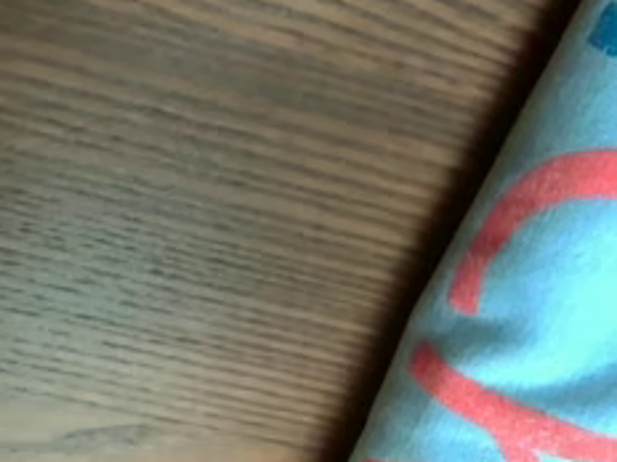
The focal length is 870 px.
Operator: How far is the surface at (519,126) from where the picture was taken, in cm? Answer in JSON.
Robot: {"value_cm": 17.6}
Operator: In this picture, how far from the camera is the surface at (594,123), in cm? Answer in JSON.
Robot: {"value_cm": 16.7}
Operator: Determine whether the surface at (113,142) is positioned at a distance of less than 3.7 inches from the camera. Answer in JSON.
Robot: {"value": false}
